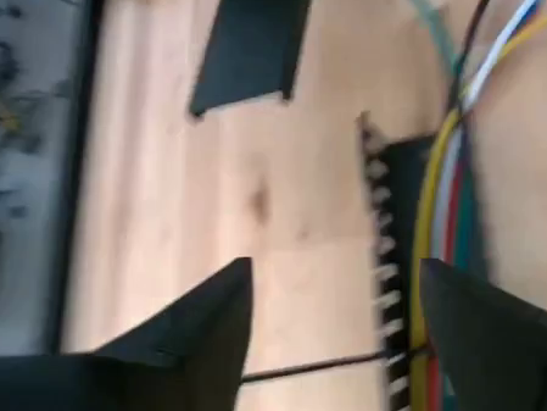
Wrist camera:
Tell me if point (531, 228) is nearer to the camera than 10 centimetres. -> No
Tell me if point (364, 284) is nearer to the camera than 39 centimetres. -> Yes
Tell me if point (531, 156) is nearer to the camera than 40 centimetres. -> Yes
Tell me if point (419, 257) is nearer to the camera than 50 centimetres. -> Yes
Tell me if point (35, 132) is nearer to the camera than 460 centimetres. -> Yes
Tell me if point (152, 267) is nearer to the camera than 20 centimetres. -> No
